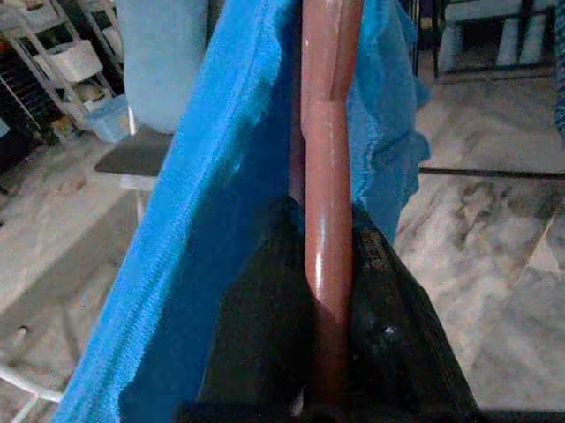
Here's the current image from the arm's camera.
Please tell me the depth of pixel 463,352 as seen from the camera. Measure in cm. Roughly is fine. About 77 centimeters.
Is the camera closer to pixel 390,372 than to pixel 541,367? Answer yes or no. Yes.
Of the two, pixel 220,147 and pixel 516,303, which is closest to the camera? Pixel 220,147.
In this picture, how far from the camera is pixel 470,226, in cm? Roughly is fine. About 100 centimeters.
